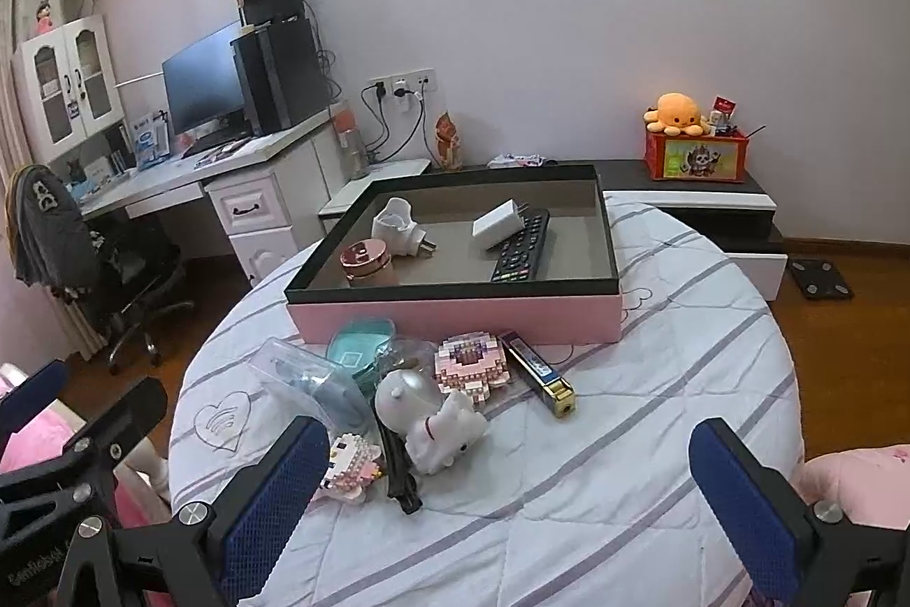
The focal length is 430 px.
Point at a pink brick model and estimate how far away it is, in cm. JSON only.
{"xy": [470, 363], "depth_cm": 30.8}
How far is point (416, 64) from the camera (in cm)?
135.4
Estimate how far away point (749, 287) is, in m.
0.36
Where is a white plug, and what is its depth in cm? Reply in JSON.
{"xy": [397, 223], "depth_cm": 45.5}
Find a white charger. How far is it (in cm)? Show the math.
Position in the image: (497, 225)
Edge pixels: (471, 241), (524, 209)
Size in the image = √((524 - 471)² + (241 - 209)²) = 62 px
Real size ≈ 6.4 cm
Depth = focal length · real size / size in the image = 430 · 6.4 / 62 = 44.4 cm
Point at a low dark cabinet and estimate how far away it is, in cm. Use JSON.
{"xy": [695, 185], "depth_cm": 125.1}
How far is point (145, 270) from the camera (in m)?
1.42
